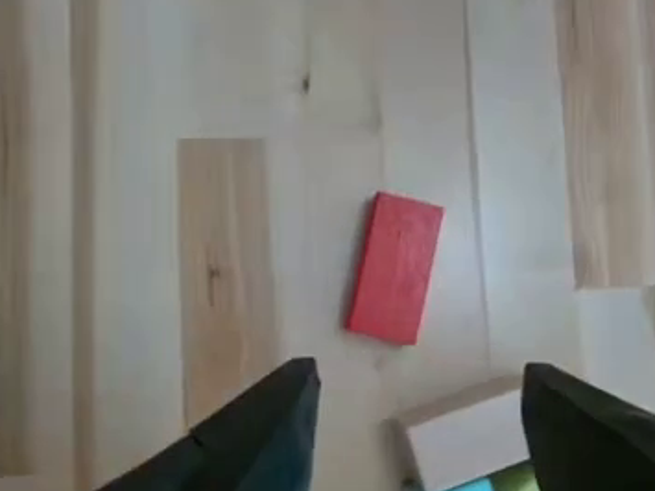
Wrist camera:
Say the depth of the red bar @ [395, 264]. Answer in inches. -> 10.0
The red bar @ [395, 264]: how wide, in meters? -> 0.033
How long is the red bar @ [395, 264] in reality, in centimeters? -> 6.2
